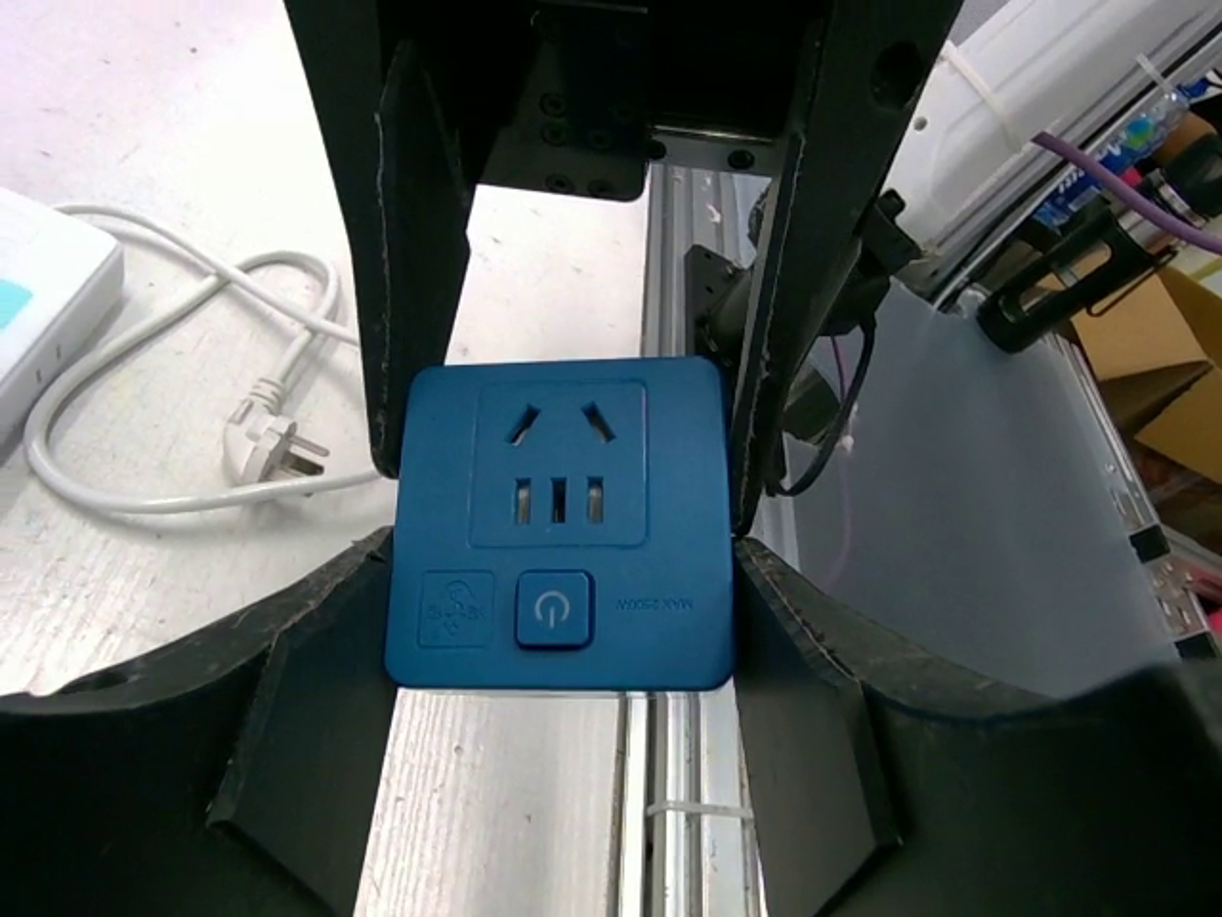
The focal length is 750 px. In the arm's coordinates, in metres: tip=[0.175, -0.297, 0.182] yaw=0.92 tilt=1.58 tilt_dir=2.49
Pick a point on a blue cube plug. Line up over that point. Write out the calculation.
Blue cube plug: pixel (562, 530)
Where the gripper would land: (569, 550)
Offset right in the picture ≈ -0.009 m
Offset up in the picture ≈ -0.009 m (measured parallel to the ground, though from here the point appears above the landing spot)
Picture right, in the arm's axes = (cos(yaw), sin(yaw)) = (cos(0.92), sin(0.92)) = (0.606, 0.796)
Picture up, in the arm's axes = (-sin(yaw), cos(yaw)) = (-0.796, 0.606)
Move = offset right * picture right + offset up * picture up = -0.009 * (0.606, 0.796) + (-0.009) * (-0.796, 0.606) = (0.002, -0.013) m
Goal = tip + move = (0.175, -0.297) + (0.002, -0.013) = (0.177, -0.310) m
Distance to move = sqrt(0.002^2 + (-0.013)^2) = 0.013 m
Lined up already (within 0.02 m)? 0.013 < 0.02, so yes
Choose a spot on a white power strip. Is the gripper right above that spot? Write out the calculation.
White power strip: pixel (62, 266)
Where the gripper would land: (569, 550)
Offset right in the picture ≈ -0.154 m
Offset up in the picture ≈ 0.151 m
Picture right, in the arm's axes = (cos(yaw), sin(yaw)) = (cos(0.92), sin(0.92)) = (0.606, 0.796)
Picture up, in the arm's axes = (-sin(yaw), cos(yaw)) = (-0.796, 0.606)
Move = offset right * picture right + offset up * picture up = -0.154 * (0.606, 0.796) + 0.151 * (-0.796, 0.606) = (-0.214, -0.031) m
Goal = tip + move = (0.175, -0.297) + (-0.214, -0.031) = (-0.039, -0.328) m
Distance to move = sqrt((-0.214)^2 + (-0.031)^2) = 0.216 m
Lined up (within 0.02 m)? 0.216 >= 0.02, so no
